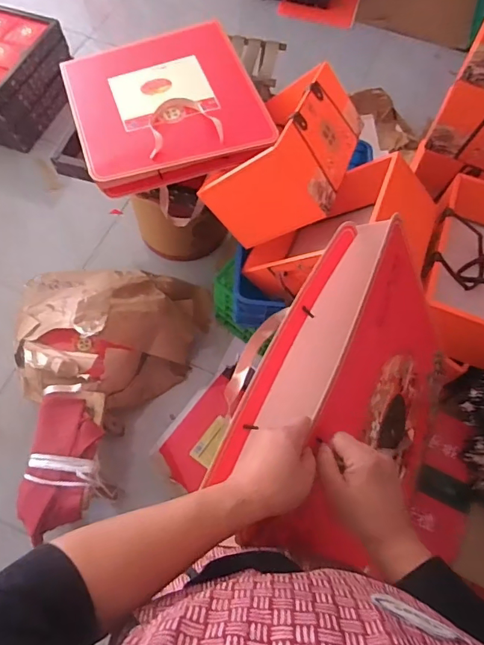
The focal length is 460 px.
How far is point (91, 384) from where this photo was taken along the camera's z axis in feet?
3.882

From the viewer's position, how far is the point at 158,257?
5.097 feet

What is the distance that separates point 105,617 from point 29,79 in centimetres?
178.6

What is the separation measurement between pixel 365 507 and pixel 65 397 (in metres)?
0.911

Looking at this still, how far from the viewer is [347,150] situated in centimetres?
103.3

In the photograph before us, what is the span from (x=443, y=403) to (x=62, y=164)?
3.815ft

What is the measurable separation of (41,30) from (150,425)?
4.820ft

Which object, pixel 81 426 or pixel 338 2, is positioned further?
pixel 338 2

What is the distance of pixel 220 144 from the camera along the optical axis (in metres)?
1.046

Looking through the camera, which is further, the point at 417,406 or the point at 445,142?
the point at 445,142

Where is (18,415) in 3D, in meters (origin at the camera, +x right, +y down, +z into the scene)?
(-0.632, 0.263, 1.293)

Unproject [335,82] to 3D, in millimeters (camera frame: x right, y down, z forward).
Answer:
(213, -550, 1047)

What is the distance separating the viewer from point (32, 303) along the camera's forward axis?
127.1 cm

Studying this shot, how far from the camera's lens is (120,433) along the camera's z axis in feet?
4.280

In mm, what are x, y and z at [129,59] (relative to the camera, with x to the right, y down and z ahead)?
(-287, -672, 1166)

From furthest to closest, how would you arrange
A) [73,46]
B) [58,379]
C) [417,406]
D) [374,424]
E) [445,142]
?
[73,46], [58,379], [445,142], [417,406], [374,424]

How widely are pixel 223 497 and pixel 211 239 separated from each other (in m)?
1.163

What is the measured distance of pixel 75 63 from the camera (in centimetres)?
115.6

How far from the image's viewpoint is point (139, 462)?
1342 millimetres

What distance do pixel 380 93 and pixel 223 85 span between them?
33.56 inches

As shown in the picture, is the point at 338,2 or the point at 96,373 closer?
the point at 96,373

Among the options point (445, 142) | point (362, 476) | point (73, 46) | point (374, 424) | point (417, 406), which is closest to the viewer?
point (362, 476)

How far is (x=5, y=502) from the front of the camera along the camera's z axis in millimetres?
1233
